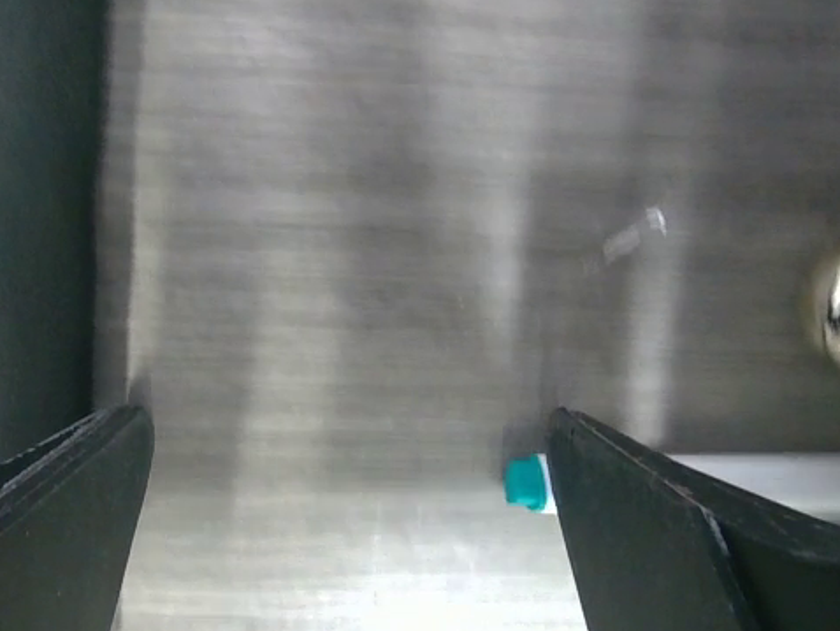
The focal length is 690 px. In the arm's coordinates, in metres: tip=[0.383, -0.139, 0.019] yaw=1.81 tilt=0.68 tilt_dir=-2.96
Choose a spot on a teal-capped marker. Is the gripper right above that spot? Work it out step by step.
Teal-capped marker: pixel (528, 473)
Where the gripper would land: (347, 418)
Error right in the image ~ 0.041 m
Error up in the image ~ -0.011 m
Image right, in the arm's axes = (cos(yaw), sin(yaw)) = (cos(1.81), sin(1.81)) = (-0.237, 0.972)
Image up, in the arm's axes = (-sin(yaw), cos(yaw)) = (-0.972, -0.237)
Move = error right * image right + error up * image up = 0.041 * (-0.237, 0.972) + (-0.011) * (-0.972, -0.237) = (0.001, 0.042) m
New position = tip + move = (0.383, -0.139) + (0.001, 0.042) = (0.384, -0.097) m
Distance to move = sqrt(0.001**2 + 0.042**2) = 0.042 m
Lined up (within 0.02 m)? 0.042 >= 0.02, so no
